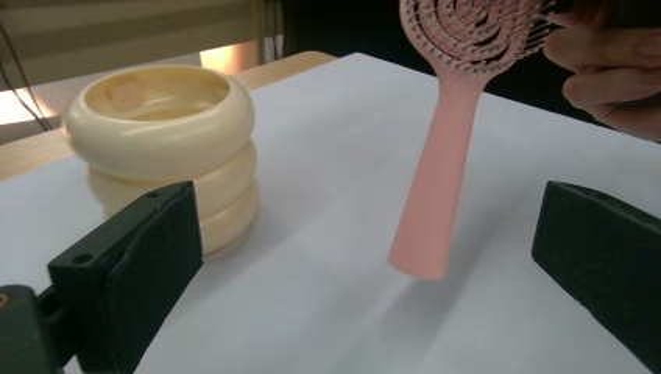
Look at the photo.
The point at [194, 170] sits 0.183 m from the camera.
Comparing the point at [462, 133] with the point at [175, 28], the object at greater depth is the point at [175, 28].
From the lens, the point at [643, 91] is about 0.170 m away.
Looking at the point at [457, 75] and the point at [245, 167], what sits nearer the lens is the point at [457, 75].
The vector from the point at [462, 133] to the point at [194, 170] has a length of 0.141 m.
